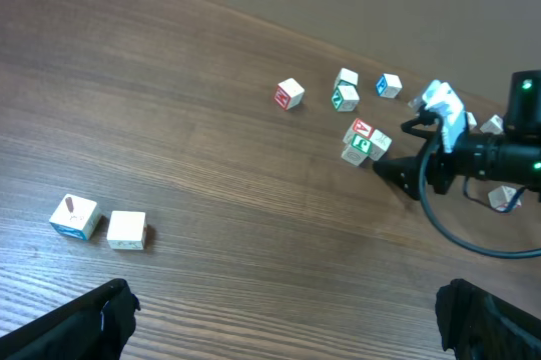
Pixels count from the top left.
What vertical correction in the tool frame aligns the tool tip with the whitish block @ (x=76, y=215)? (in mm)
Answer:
90 mm down.
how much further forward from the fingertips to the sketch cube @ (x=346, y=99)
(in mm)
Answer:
438 mm.
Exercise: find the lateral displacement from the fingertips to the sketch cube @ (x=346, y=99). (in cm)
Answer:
8.3 cm right.
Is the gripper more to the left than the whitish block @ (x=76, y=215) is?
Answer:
No.
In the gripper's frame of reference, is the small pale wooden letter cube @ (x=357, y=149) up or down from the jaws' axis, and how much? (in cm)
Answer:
9.0 cm down.
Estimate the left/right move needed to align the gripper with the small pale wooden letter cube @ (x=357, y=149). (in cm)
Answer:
9.1 cm right.
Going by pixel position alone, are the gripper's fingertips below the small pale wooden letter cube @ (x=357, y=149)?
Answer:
Yes.
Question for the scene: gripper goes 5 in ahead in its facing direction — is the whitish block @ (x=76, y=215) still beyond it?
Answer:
Yes.
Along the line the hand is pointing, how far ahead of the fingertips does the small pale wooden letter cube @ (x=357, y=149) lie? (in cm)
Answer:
36.0 cm.
